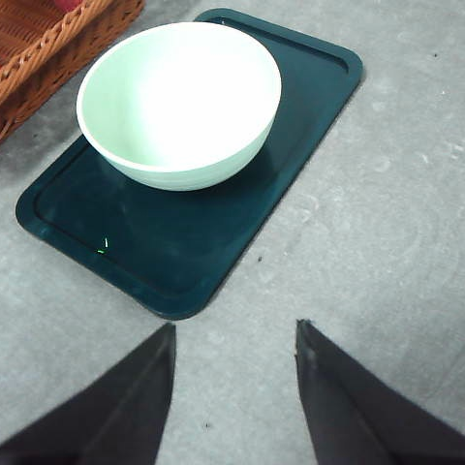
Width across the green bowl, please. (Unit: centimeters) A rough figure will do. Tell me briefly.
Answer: Best guess: 13 cm.
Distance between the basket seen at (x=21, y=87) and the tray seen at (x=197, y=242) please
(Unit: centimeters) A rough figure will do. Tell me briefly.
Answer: Around 18 cm, point to point.
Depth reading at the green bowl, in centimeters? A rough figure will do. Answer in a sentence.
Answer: I'd estimate 34 cm.
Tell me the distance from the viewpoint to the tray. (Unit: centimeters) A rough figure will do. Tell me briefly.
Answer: Estimated at 30 cm.
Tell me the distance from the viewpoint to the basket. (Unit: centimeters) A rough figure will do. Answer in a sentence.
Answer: That's 34 cm.
